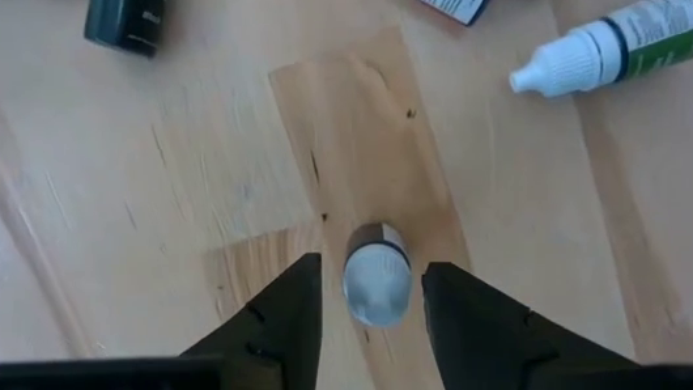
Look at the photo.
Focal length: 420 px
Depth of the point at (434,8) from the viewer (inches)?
Approximately 5.0 in.
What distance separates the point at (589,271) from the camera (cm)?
13.7 cm or so.
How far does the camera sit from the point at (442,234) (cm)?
Its depth is about 13.7 cm.
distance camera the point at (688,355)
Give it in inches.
Around 5.5 in.
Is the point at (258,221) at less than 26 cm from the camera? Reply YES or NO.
YES
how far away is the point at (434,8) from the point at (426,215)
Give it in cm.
Close to 6.2 cm.
